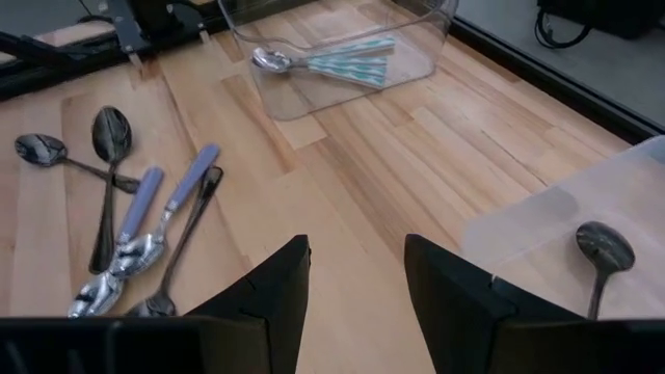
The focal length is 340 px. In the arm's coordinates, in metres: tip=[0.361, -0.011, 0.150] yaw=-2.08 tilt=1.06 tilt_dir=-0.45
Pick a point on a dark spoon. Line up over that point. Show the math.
Dark spoon: at (602, 249)
Where the gripper would land: (365, 364)
Error right in the picture ≈ 0.190 m
Error up in the picture ≈ 0.076 m
Picture right, in the arm's axes = (cos(yaw), sin(yaw)) = (cos(-2.08), sin(-2.08)) = (-0.487, -0.873)
Picture up, in the arm's axes = (-sin(yaw), cos(yaw)) = (0.873, -0.487)
Move = error right × picture right + error up × picture up = 0.190 × (-0.487, -0.873) + 0.076 × (0.873, -0.487) = (-0.026, -0.203) m
Goal = tip + move = (0.361, -0.011) + (-0.026, -0.203) = (0.335, -0.214) m
Length of the move = √((-0.026)² + (-0.203)²) = 0.205 m
Lined up before moving (within 0.02 m)? 0.205 ≥ 0.02, so no
